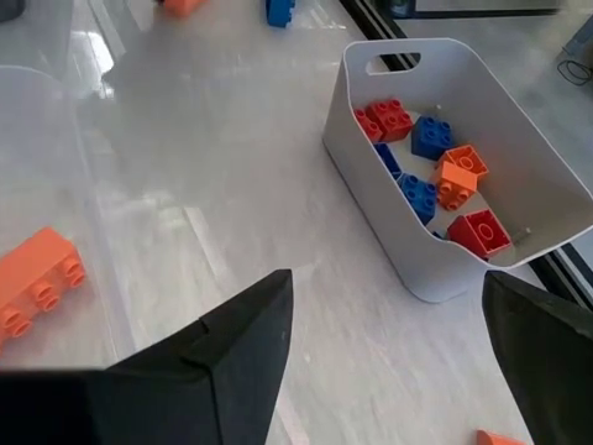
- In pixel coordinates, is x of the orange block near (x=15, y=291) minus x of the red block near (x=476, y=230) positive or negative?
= negative
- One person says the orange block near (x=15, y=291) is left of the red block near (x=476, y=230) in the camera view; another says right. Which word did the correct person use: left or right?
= left
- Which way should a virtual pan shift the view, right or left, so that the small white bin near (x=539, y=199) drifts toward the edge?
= left
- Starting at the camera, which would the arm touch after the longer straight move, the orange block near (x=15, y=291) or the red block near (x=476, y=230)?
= the red block
